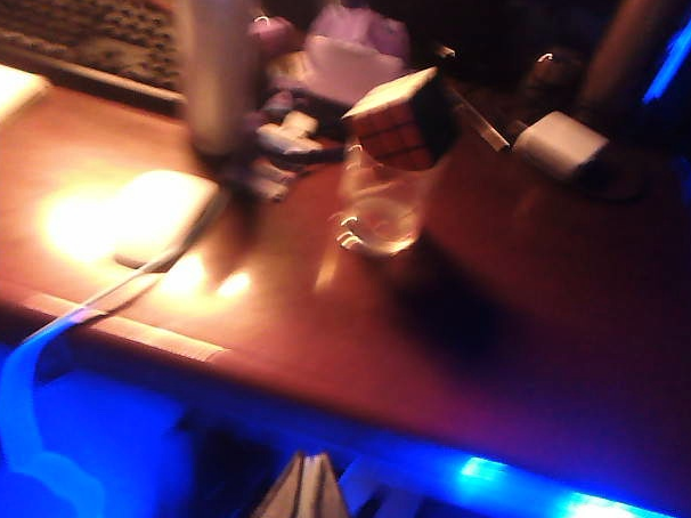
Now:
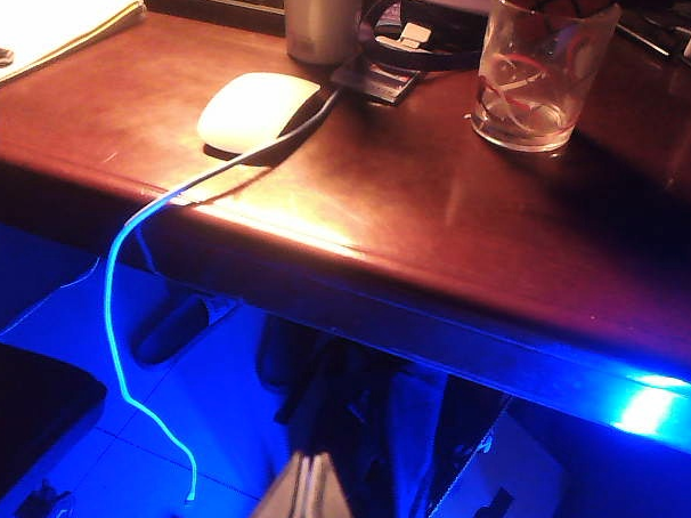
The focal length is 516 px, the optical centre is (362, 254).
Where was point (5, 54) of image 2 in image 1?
out of view
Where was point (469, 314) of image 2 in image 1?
[323, 407]
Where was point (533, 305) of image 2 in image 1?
[369, 399]
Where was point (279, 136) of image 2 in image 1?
[175, 243]
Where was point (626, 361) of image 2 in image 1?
[429, 441]
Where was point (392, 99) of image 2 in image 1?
[276, 195]
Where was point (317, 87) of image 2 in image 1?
[210, 186]
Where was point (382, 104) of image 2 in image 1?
[267, 200]
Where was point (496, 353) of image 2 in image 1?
[344, 432]
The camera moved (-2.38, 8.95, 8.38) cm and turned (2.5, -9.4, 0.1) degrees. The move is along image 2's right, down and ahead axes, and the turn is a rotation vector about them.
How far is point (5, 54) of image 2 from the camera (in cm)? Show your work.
Match in image 1: out of view, so can't triangulate
Estimated depth ≈ 40.2 cm
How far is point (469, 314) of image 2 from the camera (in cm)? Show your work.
Match in image 1: (323, 407)
Lens distortion: small
Without the rotation = (323, 407) rotated by (-2.5, 9.4, -0.1) degrees = (408, 432)
Parallax in y = 432 − 314 = 118 px
Pixels from centre = 432 − 254 = 178 px
Depth = (focal length × move down − pixels from centre × move ahead) ÷ parallax = (516 × 8.95 − 178 × 8.38) ÷ 118 = (4618.2 − 1491.64) ÷ 118 = 3126.56 ÷ 118 = 26.5 cm
